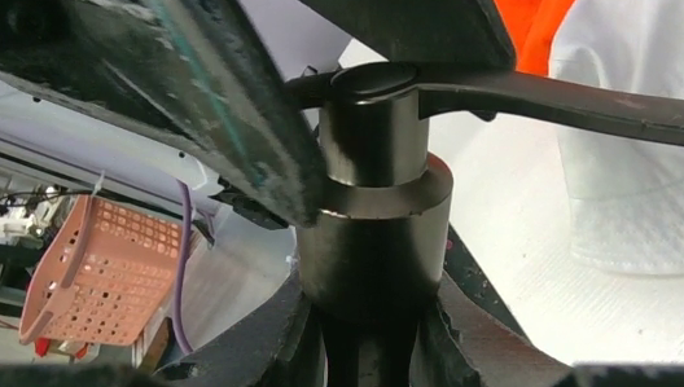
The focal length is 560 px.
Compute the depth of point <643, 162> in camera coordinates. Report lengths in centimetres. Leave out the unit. 29.4
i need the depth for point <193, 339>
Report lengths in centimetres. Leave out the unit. 80.4
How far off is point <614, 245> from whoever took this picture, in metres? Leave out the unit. 0.307
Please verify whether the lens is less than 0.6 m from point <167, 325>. no
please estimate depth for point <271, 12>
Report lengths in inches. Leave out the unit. 30.5
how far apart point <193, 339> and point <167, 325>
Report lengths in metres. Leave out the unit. 0.112
